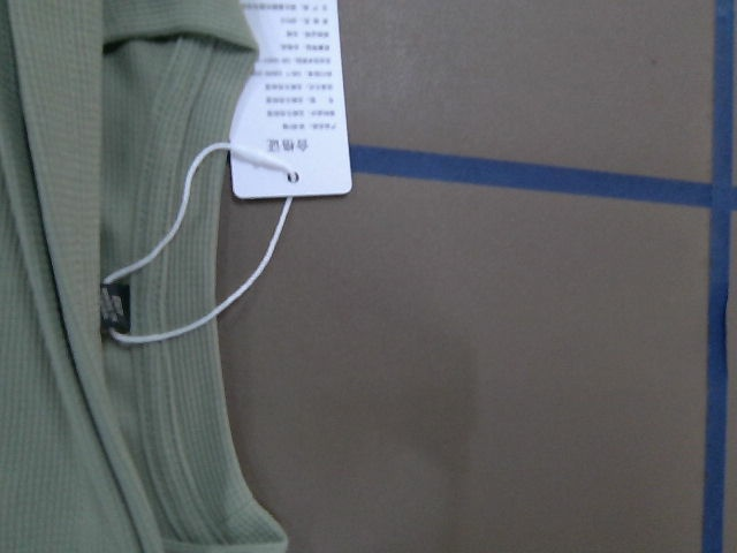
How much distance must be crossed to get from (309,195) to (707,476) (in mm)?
192

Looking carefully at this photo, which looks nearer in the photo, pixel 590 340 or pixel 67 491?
pixel 67 491

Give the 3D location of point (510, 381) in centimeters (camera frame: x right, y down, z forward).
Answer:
(5.2, 3.9, 19.6)

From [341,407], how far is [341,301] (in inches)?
1.42

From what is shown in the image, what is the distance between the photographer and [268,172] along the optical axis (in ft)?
0.585

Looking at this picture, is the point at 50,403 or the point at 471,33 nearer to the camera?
the point at 50,403

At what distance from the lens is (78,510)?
0.522ft

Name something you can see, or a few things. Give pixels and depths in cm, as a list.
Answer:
- tag (294, 105): 18.2 cm
- black neck label (114, 305): 16.5 cm

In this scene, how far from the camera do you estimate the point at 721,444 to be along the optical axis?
214mm

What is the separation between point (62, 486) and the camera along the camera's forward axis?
0.521 feet

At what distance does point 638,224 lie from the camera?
0.689ft

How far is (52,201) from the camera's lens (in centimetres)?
15.6

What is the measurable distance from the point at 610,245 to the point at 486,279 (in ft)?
0.177

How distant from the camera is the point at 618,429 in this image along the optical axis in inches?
8.05

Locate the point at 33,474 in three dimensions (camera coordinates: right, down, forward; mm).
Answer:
(-100, 59, 157)

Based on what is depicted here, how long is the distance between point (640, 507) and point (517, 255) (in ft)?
0.359

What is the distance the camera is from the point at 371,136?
0.617 ft
